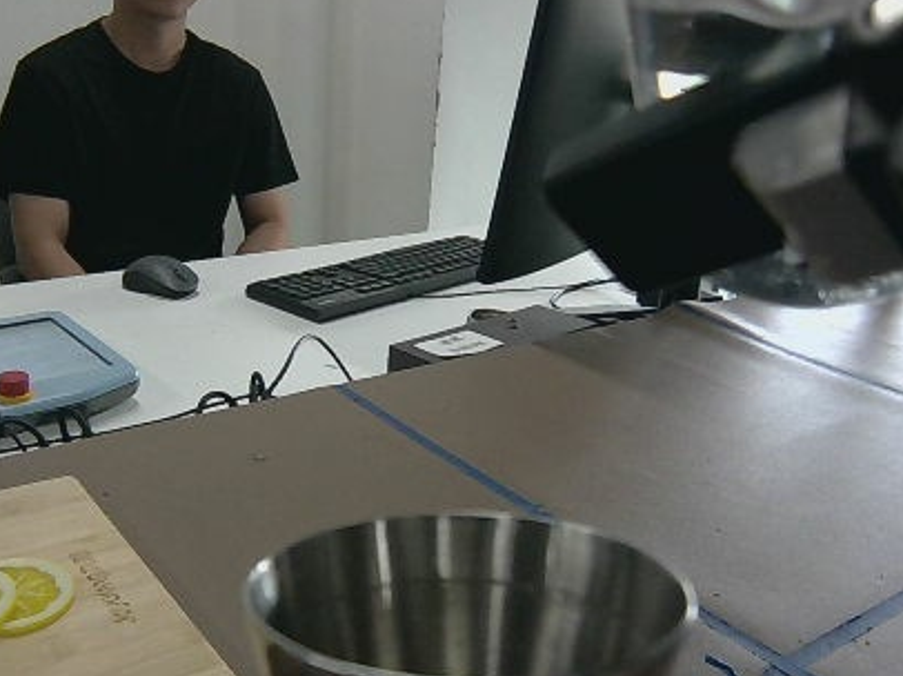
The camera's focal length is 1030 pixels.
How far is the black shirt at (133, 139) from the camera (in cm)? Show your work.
Real size ≈ 40.1 cm
Edge pixels: (30, 56), (226, 213)
Size in the image = √((226 − 30)² + (213 − 56)²) = 251 px
Depth = focal length × real size ÷ size in the image = 1030 × 40.1 ÷ 251 = 164.6 cm
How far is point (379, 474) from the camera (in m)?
0.663
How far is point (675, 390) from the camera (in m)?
0.825
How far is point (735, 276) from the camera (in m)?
0.188
